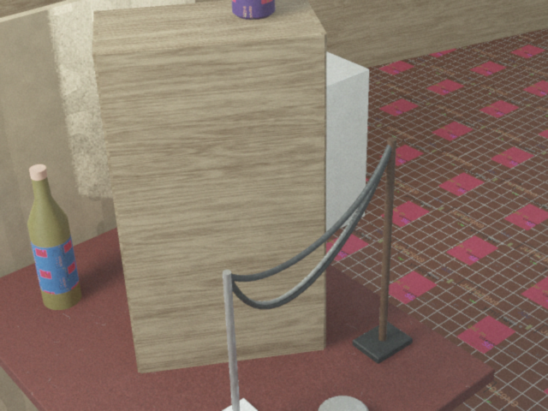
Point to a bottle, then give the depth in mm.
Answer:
(52, 246), 1703 mm

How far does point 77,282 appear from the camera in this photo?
5.858ft

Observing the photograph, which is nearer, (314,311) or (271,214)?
(271,214)

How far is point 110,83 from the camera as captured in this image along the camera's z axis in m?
1.322

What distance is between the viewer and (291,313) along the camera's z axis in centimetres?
160.5

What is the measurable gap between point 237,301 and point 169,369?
7.37 inches

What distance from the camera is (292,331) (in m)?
1.627

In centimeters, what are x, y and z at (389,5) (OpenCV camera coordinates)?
(54.0, -93.7, 422.3)

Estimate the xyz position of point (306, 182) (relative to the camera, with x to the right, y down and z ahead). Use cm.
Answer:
(5.2, -3.7, 146.6)

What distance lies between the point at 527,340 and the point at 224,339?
4.365ft

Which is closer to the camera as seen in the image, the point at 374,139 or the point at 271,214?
the point at 271,214

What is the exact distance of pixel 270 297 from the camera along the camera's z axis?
5.178 feet

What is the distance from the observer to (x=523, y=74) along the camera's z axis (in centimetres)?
422.8

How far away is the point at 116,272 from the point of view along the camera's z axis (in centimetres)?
188.3

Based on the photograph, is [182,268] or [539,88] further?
[539,88]

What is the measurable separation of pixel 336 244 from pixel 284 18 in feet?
1.206

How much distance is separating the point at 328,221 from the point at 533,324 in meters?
0.773

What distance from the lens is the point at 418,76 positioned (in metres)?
4.236
